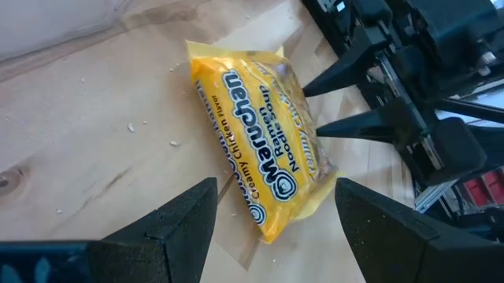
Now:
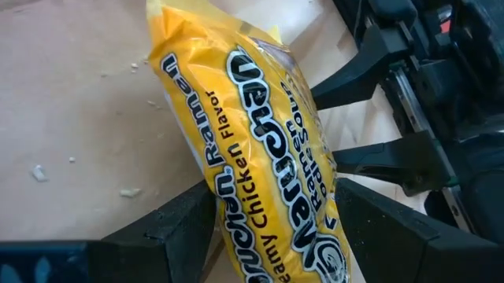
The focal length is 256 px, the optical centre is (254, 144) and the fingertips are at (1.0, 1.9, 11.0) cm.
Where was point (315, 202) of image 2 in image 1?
[277, 152]
